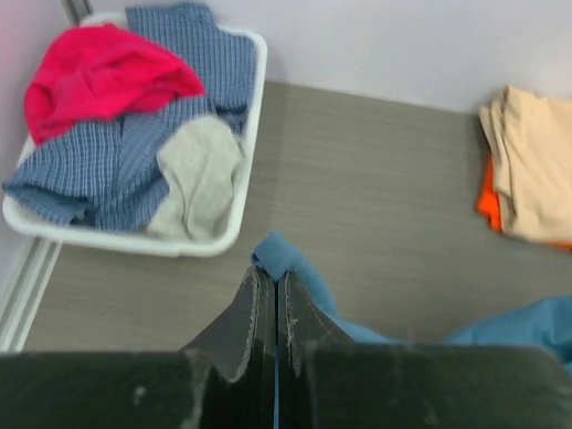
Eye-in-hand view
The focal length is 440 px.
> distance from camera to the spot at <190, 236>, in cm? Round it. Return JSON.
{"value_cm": 49}
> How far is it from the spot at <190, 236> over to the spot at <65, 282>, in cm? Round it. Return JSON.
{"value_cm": 19}
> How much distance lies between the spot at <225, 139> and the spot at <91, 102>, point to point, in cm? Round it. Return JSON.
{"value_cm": 15}
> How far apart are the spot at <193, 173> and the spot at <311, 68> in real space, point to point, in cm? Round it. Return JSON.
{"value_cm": 31}
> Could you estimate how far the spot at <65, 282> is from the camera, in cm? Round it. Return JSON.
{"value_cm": 54}
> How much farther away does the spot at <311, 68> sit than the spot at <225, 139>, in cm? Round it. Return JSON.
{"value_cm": 20}
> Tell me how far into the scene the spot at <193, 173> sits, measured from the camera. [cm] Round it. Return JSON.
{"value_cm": 48}
